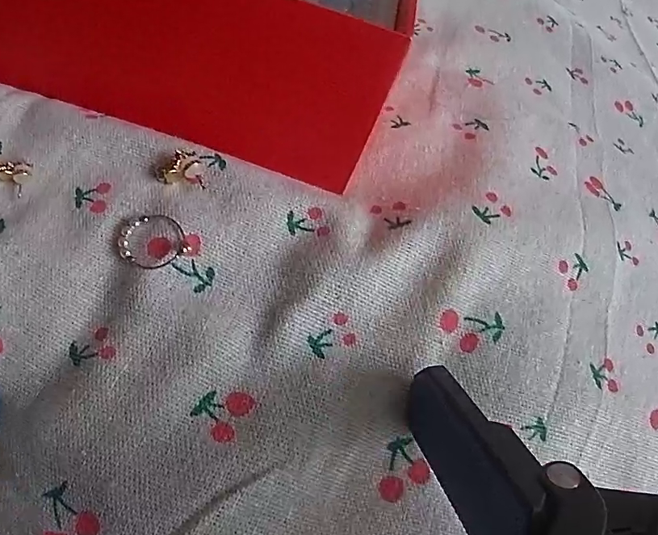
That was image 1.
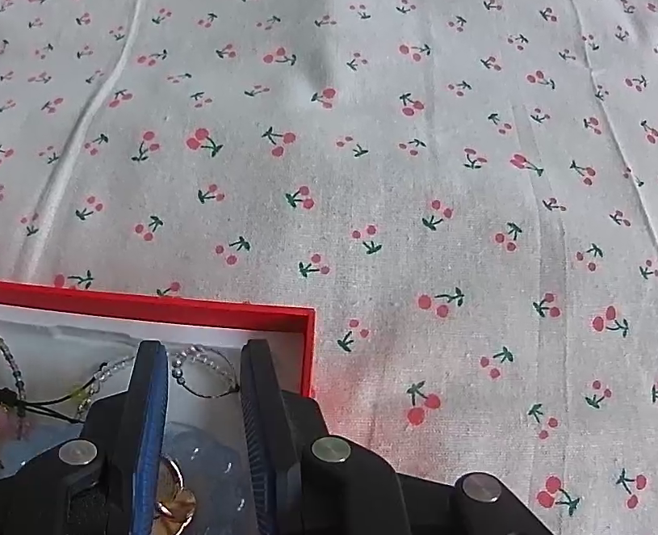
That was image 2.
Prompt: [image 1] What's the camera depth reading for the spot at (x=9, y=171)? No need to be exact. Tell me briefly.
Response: Somewhere near 0.12 m.

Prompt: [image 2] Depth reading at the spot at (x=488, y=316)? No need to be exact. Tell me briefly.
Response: About 0.20 m.

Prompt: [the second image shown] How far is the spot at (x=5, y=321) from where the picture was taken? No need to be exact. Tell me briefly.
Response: Approximately 0.15 m.

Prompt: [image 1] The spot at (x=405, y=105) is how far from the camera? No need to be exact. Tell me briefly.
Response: Estimated at 0.17 m.

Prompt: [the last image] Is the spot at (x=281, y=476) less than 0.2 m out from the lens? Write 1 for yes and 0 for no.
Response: 1

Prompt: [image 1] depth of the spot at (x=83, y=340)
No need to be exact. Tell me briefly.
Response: Roughly 0.10 m.

